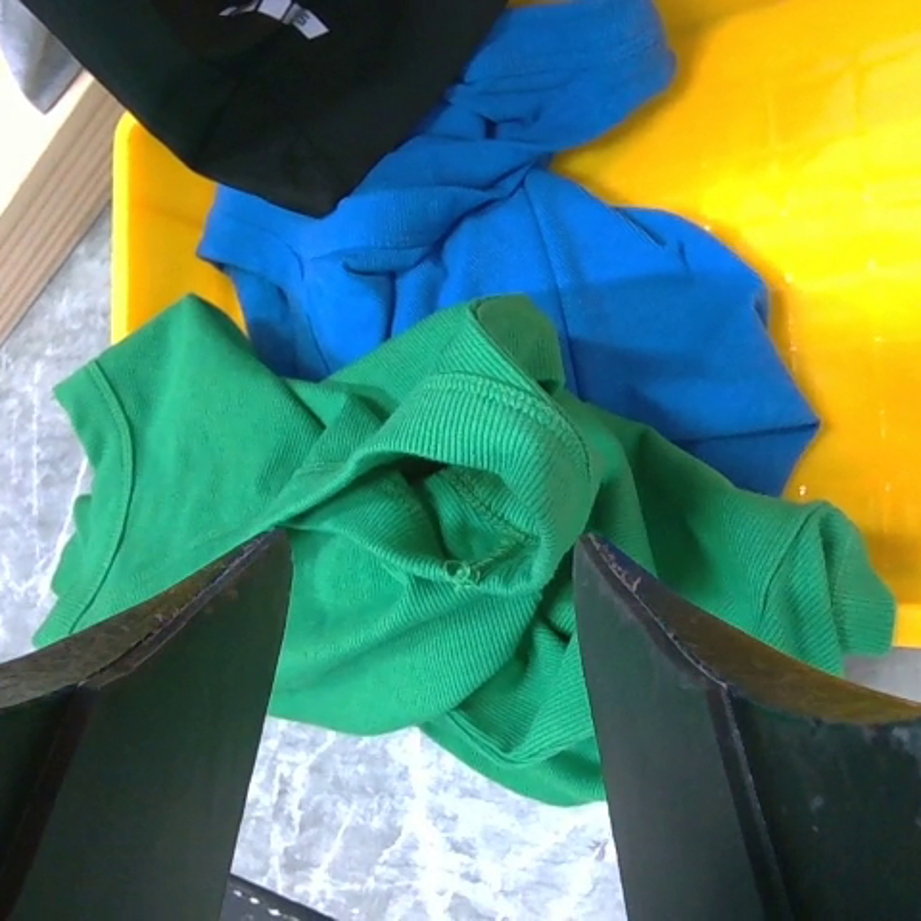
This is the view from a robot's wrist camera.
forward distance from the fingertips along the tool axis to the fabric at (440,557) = 4.0 cm
